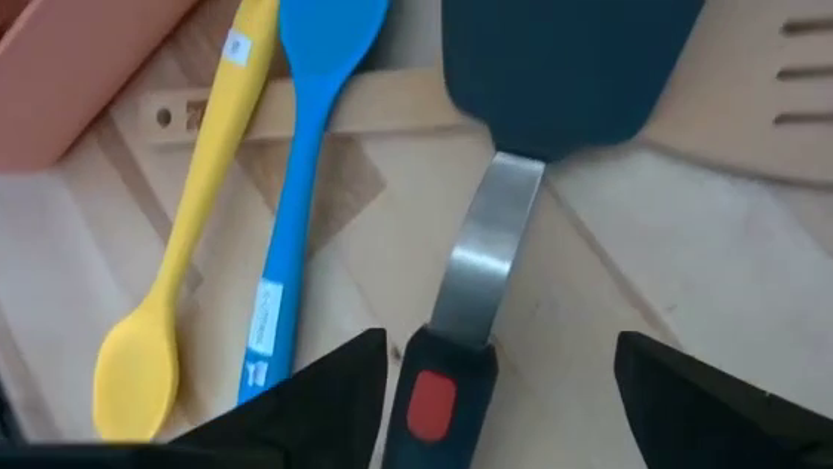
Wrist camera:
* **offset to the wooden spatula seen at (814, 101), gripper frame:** 8.2 cm to the right; 5.3 cm up; 3.5 cm forward.
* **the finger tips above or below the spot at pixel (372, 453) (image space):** Above.
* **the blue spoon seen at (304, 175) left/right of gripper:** Left.
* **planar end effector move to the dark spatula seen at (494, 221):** 0.1 cm to the left; 2.0 cm up.
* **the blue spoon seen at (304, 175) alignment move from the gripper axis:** 6.5 cm to the left; 2.6 cm up.
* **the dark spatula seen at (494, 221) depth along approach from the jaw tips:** 3.6 cm.
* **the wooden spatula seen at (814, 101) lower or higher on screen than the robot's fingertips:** Higher.
